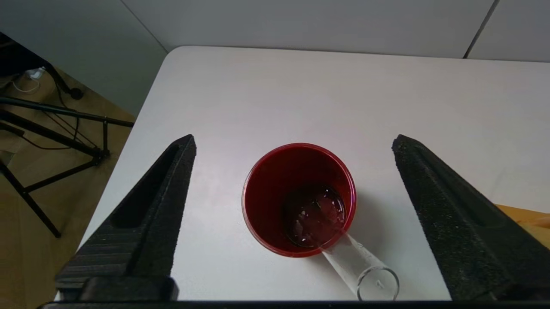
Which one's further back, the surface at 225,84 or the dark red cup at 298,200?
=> the surface at 225,84
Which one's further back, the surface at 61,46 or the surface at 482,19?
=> the surface at 61,46
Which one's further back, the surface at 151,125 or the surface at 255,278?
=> the surface at 151,125
